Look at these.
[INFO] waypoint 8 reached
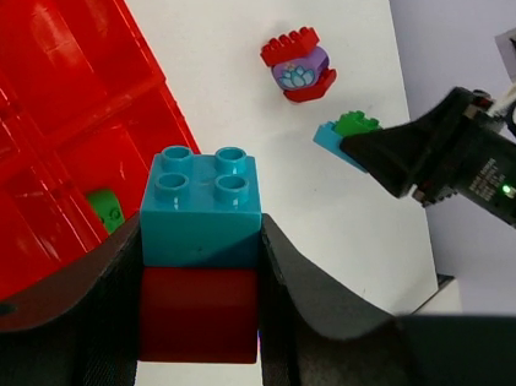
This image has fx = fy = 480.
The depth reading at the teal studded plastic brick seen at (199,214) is 12.1 cm.
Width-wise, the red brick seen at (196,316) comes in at 2.9 cm.
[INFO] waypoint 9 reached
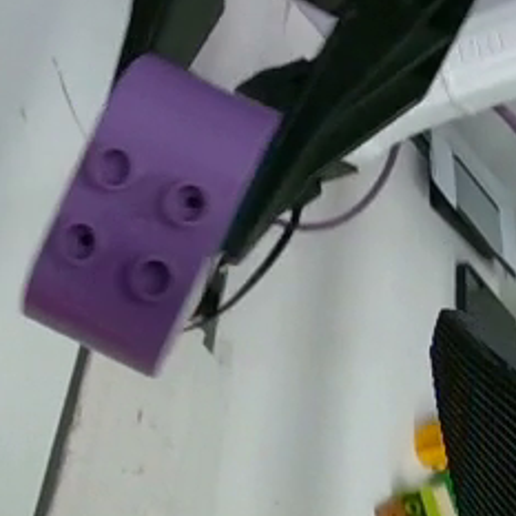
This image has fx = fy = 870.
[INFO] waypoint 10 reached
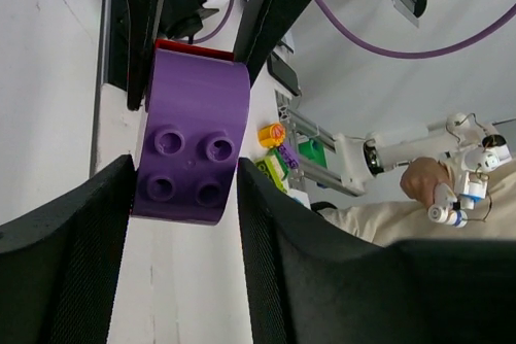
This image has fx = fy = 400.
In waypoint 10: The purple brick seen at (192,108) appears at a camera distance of 12.3 cm.
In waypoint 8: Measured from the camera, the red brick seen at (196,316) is 11.9 cm away.
